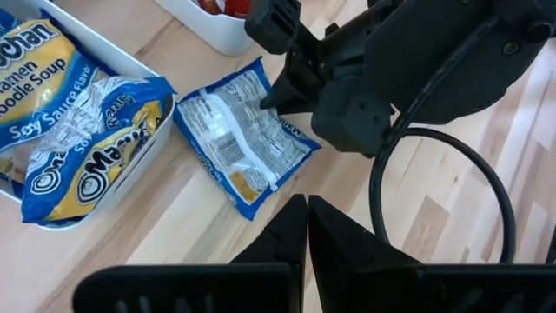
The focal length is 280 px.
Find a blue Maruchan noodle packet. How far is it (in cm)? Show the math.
Pixel: (252, 148)
Endpoints: (213, 84), (281, 185)
Size in pixels = √((281 − 213)² + (185 − 84)²) = 122 px
True size ≈ 13.9 cm
Distance from the camera = focal length × true size / size in pixels = 280 × 13.9 / 122 = 31.9 cm
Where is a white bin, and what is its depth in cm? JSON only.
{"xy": [118, 60], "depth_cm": 23.7}
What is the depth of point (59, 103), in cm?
22.5
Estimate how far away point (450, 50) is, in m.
0.14
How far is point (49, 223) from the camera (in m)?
0.18
